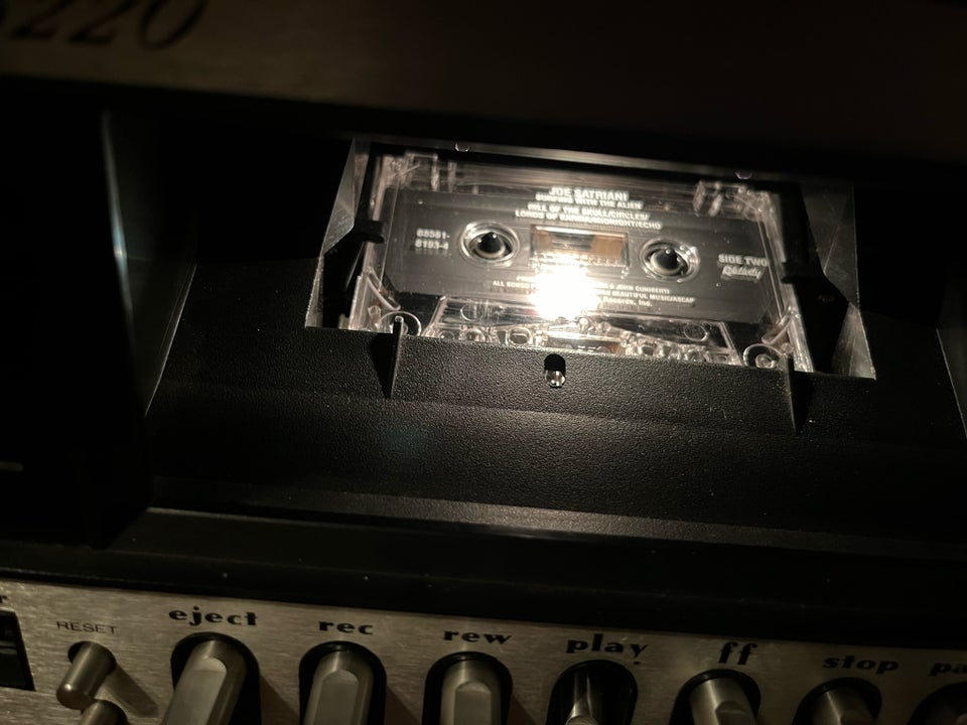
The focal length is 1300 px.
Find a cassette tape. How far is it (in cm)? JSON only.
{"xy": [577, 261], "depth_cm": 31.3}
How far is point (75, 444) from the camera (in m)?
0.22
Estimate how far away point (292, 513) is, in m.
0.23
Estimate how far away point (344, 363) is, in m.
0.26
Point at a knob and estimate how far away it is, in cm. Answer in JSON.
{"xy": [86, 676], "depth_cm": 23.4}
